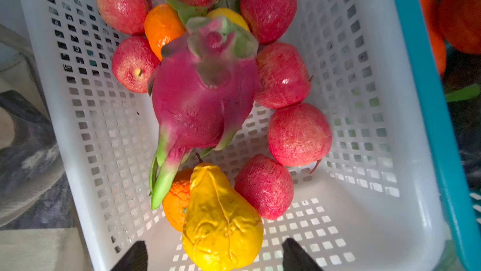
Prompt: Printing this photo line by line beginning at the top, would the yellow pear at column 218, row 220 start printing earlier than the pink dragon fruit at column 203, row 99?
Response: no

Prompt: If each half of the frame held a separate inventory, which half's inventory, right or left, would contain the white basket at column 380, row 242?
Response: right

